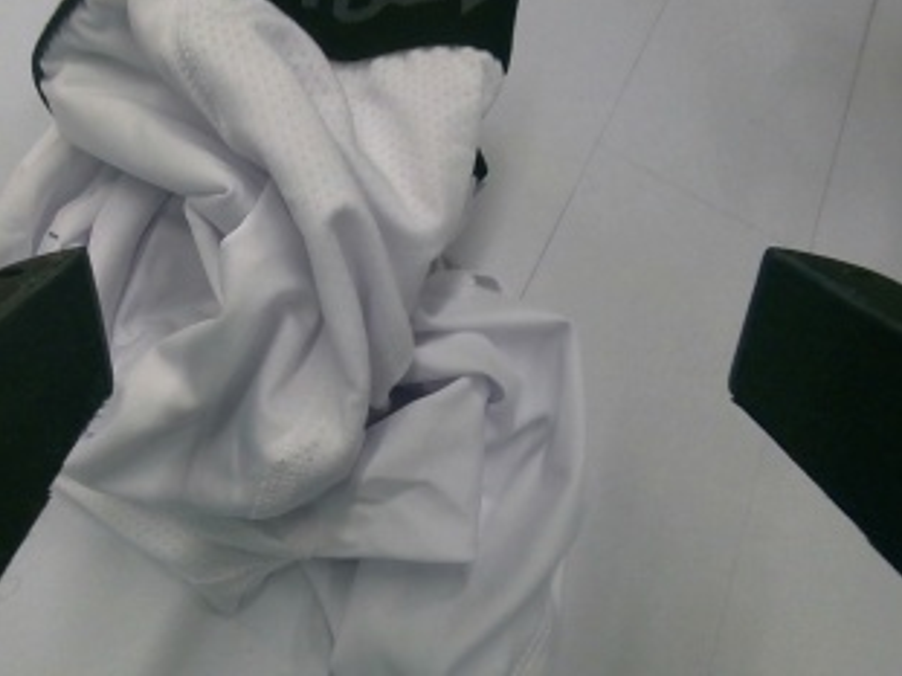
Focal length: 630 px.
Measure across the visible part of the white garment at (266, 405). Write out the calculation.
Physical size ≈ 13.8 cm
Edges: (211, 604), (362, 62)
Apparent size = √((362 − 211)² + (604 − 62)²) = 563 px
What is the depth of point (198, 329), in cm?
12.2
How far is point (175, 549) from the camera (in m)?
0.153
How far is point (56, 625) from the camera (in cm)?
15.5
